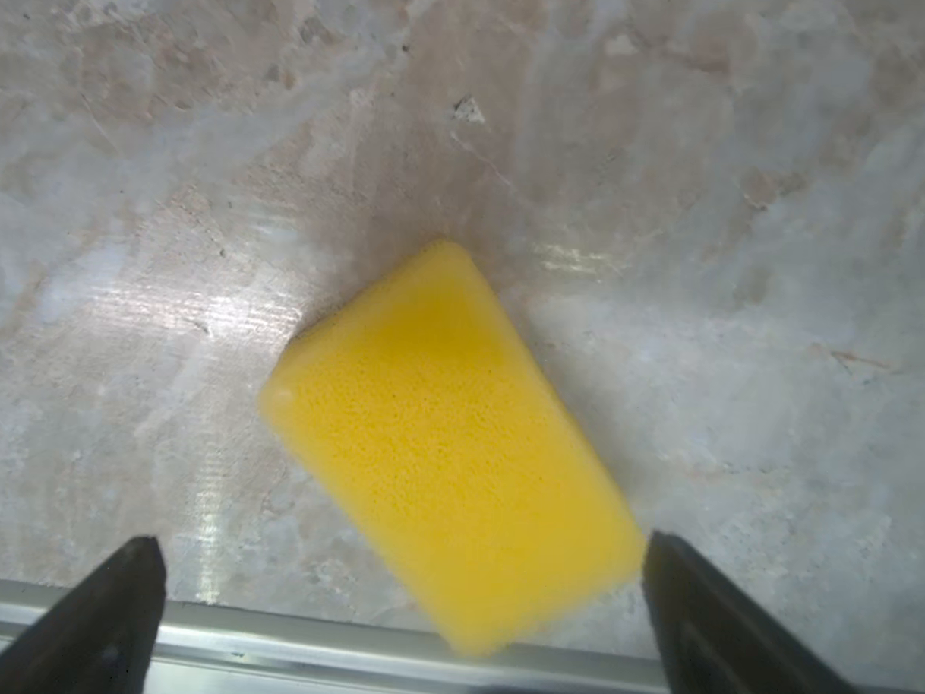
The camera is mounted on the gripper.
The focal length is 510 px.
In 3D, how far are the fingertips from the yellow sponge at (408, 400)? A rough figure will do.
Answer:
about 51 mm
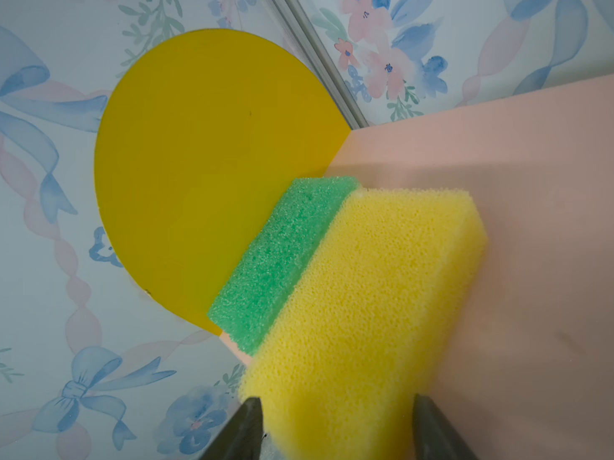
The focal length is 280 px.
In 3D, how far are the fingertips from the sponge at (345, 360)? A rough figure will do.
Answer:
about 17 mm
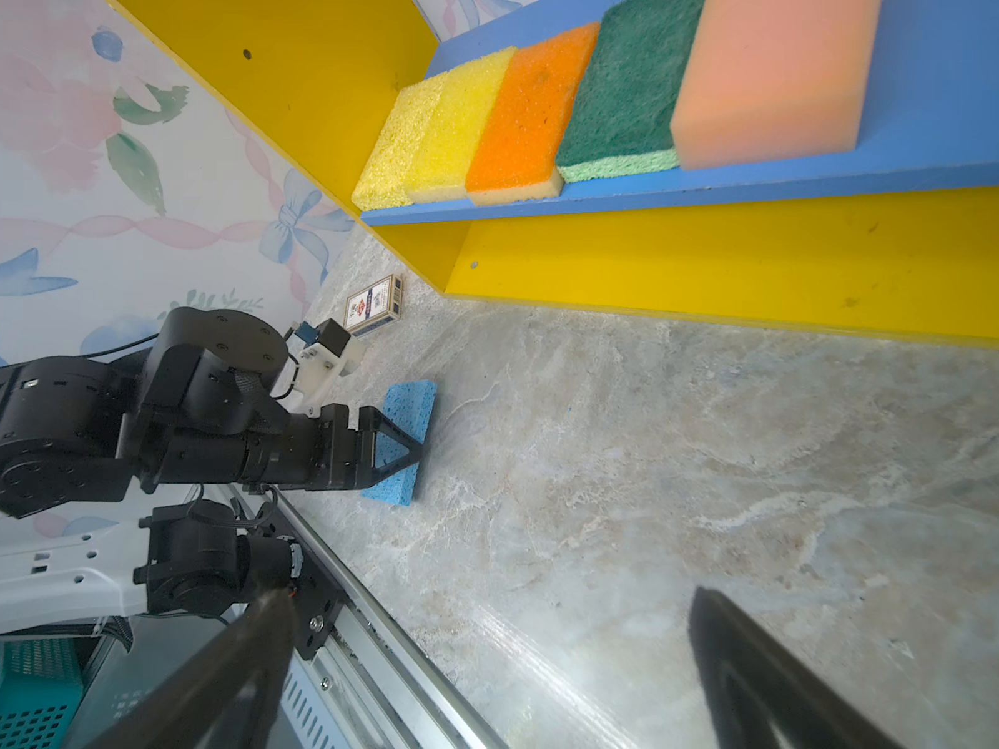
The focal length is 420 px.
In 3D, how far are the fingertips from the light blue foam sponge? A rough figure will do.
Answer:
about 369 mm
